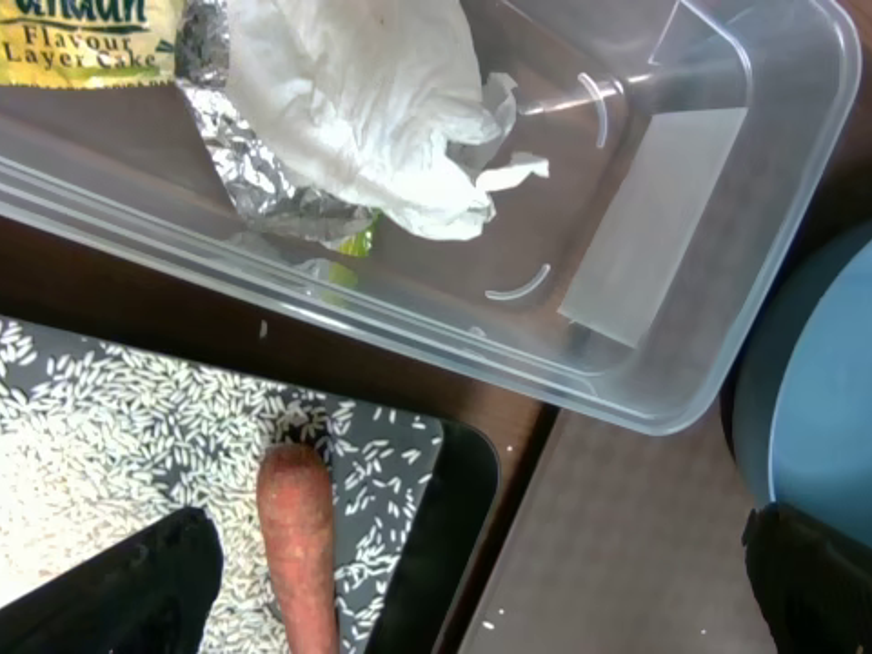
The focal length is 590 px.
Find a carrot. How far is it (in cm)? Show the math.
Location: (295, 484)
Endpoints: (267, 551), (332, 548)
Span in the image = sqrt((332 - 267)**2 + (551 - 548)**2) = 65 px
Real span ~ 2.4 cm
Distance = focal length * real span / span in the image = 590 * 2.4 / 65 = 21.8 cm
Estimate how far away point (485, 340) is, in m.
0.253
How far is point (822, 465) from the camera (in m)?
0.346
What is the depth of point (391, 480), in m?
0.253
